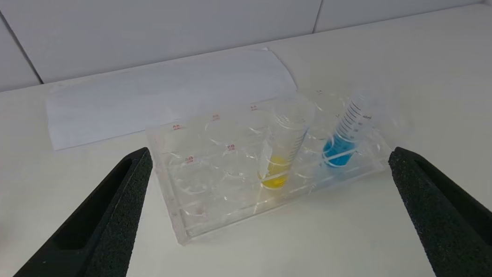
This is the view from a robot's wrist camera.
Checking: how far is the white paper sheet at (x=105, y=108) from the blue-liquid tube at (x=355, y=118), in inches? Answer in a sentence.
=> Between the white paper sheet at (x=105, y=108) and the blue-liquid tube at (x=355, y=118), the distance is 11.1 inches.
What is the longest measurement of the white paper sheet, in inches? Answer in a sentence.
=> The real-world length of the white paper sheet comes to approximately 12.2 inches.
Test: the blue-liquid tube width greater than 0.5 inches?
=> Yes.
